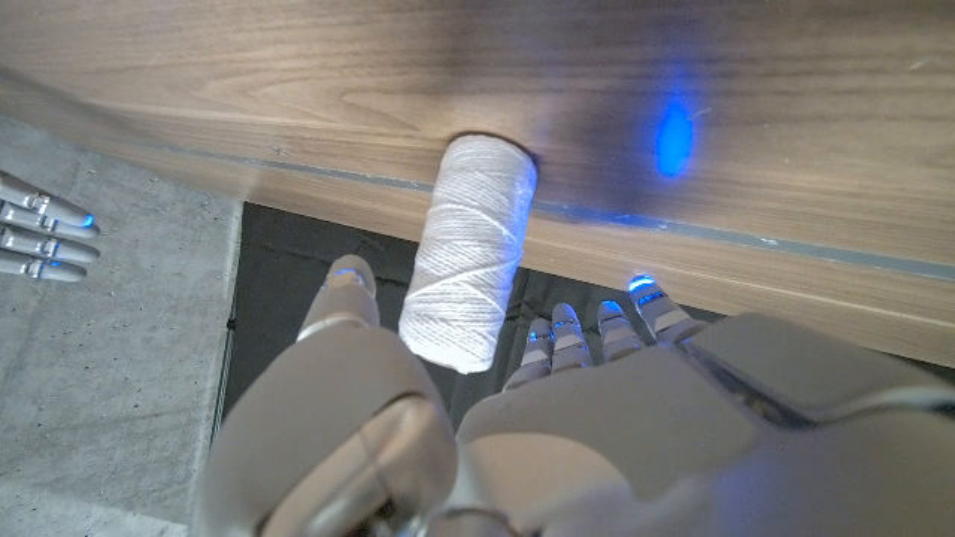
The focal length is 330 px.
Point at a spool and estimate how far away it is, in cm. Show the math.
Location: (466, 249)
Opposite edges: (421, 240), (518, 266)
Apparent size = √((518 - 421)² + (266 - 240)²) = 100 px
True size ≈ 4.7 cm
Distance = focal length × true size / apparent size = 330 × 4.7 / 100 = 15.5 cm
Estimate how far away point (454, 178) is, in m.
0.15
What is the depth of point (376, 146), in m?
0.21
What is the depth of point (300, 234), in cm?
78.8
